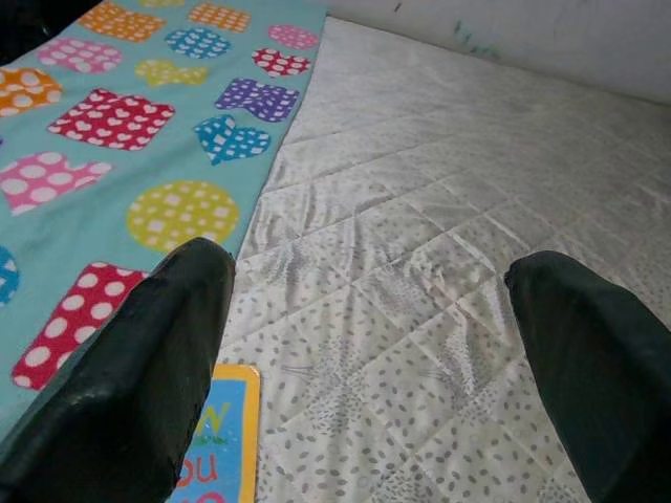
the point at (374, 151) depth estimate = 74.7 cm
the point at (204, 221) distance from viewpoint = 53.1 cm
front-most of the point at (395, 196), the point at (598, 483) = The point at (598, 483)
distance from camera to the point at (333, 40) = 106.9 cm
depth reading for the point at (427, 121) = 87.6 cm
the point at (411, 155) observed depth = 76.5 cm
